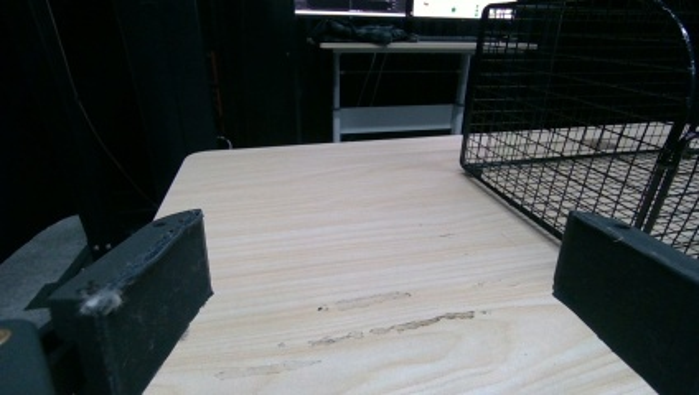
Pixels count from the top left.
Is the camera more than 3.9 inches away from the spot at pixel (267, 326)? yes
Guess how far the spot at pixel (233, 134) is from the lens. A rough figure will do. Depth: 73 inches.
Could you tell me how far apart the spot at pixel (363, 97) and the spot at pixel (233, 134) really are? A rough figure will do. I'd say 32 inches.
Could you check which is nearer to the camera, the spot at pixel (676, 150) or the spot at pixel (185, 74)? The spot at pixel (676, 150), it seems.
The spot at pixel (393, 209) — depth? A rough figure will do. It's roughly 13 inches from the lens.
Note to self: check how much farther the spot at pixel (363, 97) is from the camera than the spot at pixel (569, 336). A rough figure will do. Just about 78 inches.
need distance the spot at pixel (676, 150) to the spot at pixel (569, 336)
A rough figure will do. That's roughly 4 inches.
